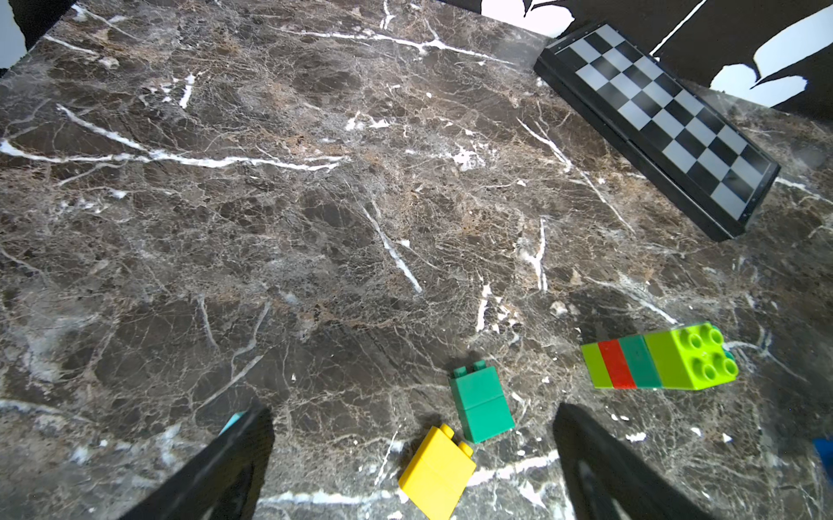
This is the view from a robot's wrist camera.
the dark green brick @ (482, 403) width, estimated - 1.4 inches.
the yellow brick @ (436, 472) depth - 7.1 inches.
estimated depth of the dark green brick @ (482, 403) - 7.8 inches.
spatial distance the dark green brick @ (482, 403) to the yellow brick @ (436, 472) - 1.9 inches.
